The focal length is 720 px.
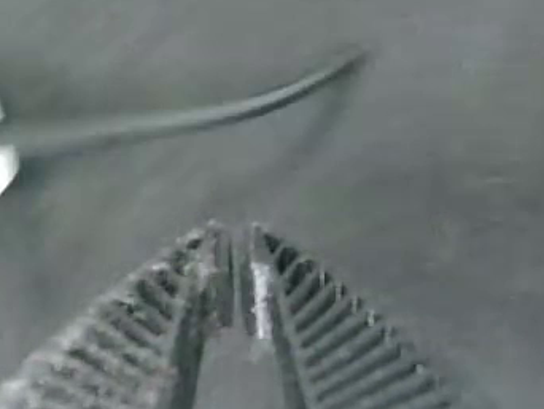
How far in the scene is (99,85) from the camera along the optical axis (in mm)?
164

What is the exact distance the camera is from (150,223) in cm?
16.8

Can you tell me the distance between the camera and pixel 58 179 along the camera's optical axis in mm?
165

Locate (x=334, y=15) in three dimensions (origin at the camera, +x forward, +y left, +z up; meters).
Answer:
(0.168, -0.015, 0.045)

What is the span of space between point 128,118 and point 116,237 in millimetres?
27

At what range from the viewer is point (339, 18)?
6.62 inches

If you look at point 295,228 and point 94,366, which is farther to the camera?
point 295,228

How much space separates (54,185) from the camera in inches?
6.49

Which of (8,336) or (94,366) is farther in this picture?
(8,336)

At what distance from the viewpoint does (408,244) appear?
6.88 inches

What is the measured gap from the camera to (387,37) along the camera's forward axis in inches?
6.69

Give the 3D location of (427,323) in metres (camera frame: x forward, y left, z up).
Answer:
(0.177, -0.038, -0.029)

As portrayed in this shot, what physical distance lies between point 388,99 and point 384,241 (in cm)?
3.4

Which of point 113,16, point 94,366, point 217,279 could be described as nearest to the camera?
point 94,366

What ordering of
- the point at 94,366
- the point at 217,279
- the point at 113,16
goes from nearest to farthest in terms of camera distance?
the point at 94,366 < the point at 217,279 < the point at 113,16

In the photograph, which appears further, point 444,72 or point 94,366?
point 444,72

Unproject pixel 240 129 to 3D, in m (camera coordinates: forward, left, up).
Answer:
(0.168, 0.007, 0.017)

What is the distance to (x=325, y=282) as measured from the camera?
115 mm

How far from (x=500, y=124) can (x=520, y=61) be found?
1.7cm

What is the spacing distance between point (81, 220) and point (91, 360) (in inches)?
2.95

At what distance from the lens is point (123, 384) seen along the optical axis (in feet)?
0.303

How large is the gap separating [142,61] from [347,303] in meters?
0.084

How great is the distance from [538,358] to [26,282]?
124mm
